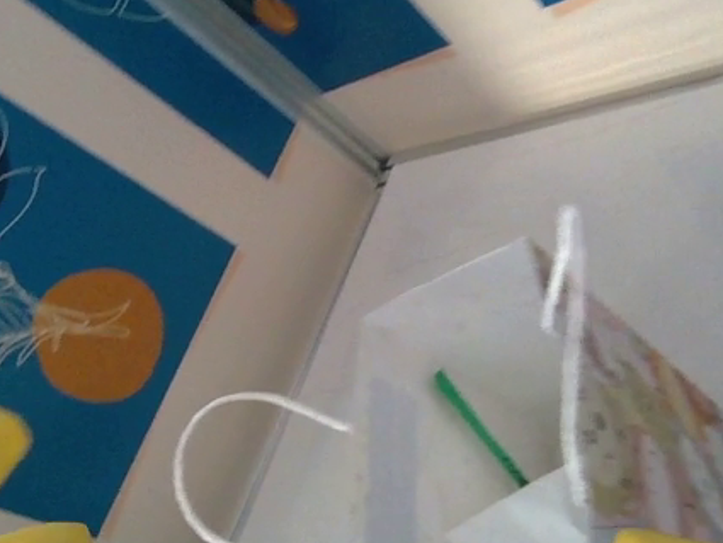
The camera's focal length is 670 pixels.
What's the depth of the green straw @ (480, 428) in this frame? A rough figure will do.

41 centimetres

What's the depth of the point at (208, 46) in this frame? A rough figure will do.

90 centimetres

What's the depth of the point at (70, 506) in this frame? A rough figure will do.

76 centimetres

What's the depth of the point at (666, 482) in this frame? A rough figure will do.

29 centimetres

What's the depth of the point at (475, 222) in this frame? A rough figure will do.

79 centimetres

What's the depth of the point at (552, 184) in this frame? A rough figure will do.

73 centimetres

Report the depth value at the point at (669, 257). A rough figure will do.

58 centimetres

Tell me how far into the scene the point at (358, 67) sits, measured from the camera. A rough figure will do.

88 centimetres

